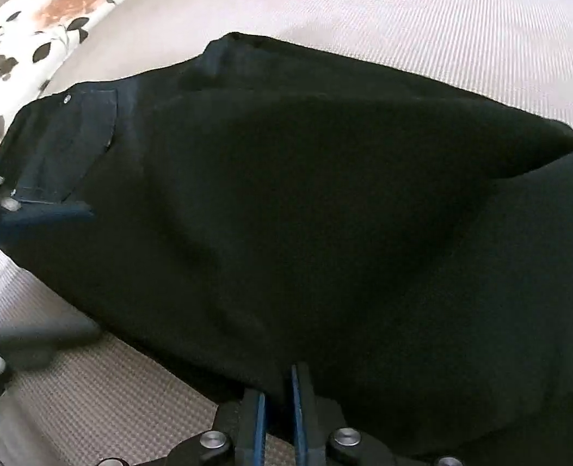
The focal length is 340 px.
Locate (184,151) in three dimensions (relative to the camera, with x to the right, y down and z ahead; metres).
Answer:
(-0.058, -0.049, 0.186)

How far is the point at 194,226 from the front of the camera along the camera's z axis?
0.169 metres

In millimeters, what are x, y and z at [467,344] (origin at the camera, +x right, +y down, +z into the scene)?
(71, 40, 111)

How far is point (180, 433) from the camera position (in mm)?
135

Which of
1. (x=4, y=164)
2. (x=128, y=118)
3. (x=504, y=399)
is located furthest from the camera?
(x=4, y=164)

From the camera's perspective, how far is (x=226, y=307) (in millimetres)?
147

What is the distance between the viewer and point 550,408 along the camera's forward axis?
0.091 metres

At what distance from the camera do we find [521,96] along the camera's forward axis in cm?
15.7

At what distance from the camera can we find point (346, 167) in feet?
0.518

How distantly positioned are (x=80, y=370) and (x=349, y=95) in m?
0.230

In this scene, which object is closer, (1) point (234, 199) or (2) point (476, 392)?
(2) point (476, 392)

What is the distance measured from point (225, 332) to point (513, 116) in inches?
7.48

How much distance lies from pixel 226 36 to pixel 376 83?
13.7 centimetres

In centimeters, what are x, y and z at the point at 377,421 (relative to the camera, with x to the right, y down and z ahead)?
(3.6, 7.0, 11.0)

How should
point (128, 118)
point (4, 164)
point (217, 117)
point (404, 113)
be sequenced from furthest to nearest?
point (4, 164), point (128, 118), point (217, 117), point (404, 113)

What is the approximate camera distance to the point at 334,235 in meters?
0.147

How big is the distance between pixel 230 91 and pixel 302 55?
2.22 inches

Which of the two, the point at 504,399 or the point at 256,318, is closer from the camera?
the point at 504,399

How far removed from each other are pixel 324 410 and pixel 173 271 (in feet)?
0.349

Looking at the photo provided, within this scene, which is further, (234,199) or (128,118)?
(128,118)

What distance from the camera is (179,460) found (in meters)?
0.065

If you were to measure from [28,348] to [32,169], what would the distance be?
22.2cm

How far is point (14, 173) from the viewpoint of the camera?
0.825ft
